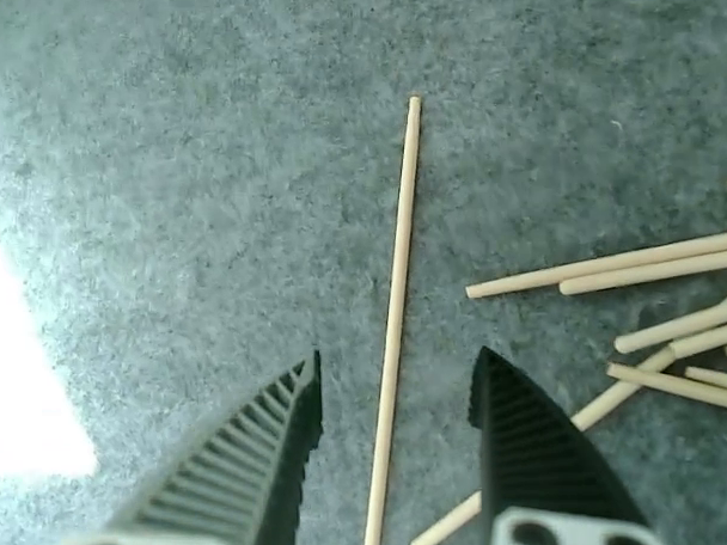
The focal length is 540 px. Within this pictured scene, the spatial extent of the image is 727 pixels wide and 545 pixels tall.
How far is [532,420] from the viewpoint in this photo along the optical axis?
10.3 centimetres

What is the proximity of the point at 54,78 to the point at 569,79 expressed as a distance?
243mm

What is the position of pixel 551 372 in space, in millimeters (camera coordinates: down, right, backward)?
(37, 69, -199)

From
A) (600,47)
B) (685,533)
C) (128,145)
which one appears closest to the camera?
(685,533)

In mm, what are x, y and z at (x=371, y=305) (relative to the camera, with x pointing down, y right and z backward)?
(13, 3, -217)

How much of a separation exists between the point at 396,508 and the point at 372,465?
18 mm

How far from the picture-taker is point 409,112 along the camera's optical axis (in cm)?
22.1

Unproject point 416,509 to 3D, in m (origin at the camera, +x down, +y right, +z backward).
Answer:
(0.090, 0.020, -0.204)

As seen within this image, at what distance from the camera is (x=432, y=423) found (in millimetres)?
207

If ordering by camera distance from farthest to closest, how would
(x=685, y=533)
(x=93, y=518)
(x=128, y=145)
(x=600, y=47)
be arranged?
(x=128, y=145)
(x=93, y=518)
(x=600, y=47)
(x=685, y=533)

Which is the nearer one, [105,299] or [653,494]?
[653,494]

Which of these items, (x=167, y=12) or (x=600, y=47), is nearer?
(x=600, y=47)

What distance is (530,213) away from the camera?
20.8 cm

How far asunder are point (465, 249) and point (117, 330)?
0.157m

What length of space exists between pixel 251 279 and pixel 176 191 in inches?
2.21

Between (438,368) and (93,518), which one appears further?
(93,518)

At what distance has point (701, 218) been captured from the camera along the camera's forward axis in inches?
7.63

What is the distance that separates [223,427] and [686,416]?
6.45 inches

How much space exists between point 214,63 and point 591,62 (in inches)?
6.39

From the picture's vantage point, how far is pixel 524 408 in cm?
10.7

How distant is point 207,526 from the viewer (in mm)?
79

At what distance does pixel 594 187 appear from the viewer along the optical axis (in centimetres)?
20.4

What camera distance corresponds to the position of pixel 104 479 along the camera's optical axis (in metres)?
0.236
